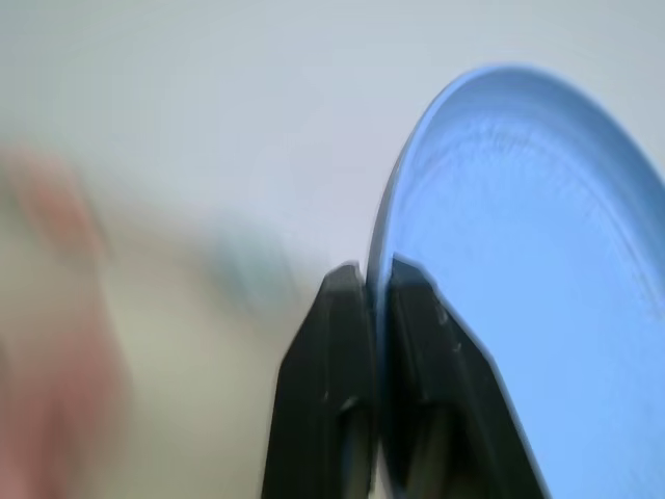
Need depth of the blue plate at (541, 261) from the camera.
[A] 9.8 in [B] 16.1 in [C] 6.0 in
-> C
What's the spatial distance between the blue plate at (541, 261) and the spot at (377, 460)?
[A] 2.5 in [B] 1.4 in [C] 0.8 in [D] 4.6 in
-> D
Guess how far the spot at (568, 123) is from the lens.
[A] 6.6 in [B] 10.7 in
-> A
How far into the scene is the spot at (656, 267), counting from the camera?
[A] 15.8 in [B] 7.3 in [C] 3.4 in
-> B
